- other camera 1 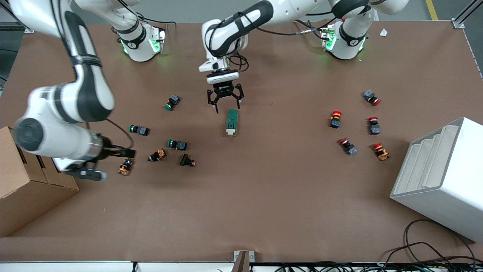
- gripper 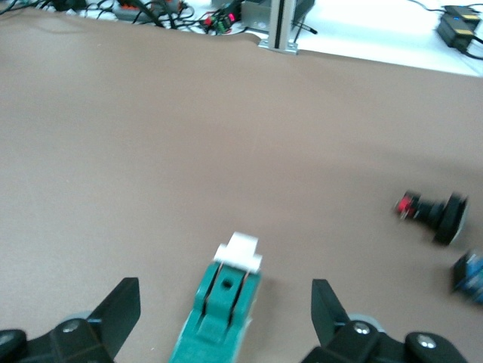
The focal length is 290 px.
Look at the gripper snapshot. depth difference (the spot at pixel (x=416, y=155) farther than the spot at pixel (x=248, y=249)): 16 cm
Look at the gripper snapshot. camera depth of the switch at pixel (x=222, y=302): 22 cm
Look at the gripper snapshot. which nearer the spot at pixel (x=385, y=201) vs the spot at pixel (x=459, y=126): the spot at pixel (x=385, y=201)
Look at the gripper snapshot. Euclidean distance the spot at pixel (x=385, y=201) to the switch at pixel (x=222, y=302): 24 cm
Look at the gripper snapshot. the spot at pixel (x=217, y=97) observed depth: 48 cm
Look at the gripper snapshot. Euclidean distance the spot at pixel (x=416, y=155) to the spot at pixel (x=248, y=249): 30 cm
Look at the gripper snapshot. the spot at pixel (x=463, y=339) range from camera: 25 cm
